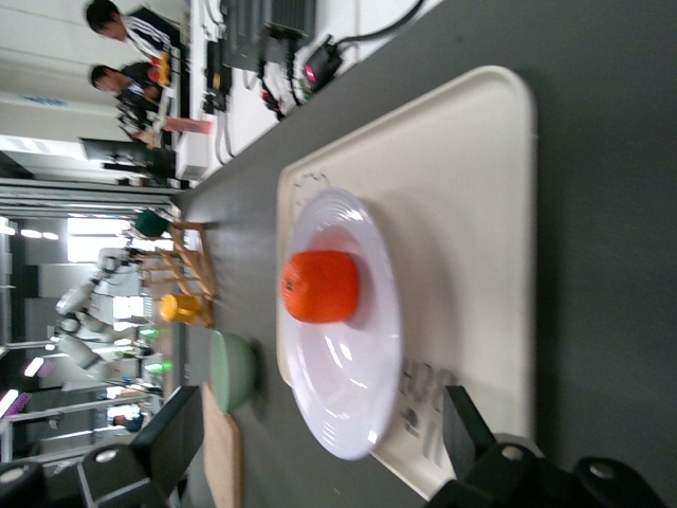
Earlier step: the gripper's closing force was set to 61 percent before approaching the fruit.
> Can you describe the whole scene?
The view is turned sideways and shows a dark tabletop with a piece of fruit on a plate, which sits on a tray. Dark gripper fingers reach in at one edge of the photo. Behind the table are people, cables and robot arms in a large indoor workspace.
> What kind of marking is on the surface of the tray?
The tray has dark printed lettering on it, partly hidden by the plate.
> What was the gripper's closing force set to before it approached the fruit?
The closing force was set to 61 percent.
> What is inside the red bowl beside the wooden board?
The bowl is green, not red, and its inside isn't visible.
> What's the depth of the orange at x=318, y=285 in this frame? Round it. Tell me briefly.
34 centimeters.
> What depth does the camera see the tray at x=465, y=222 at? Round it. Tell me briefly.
Around 25 centimeters.
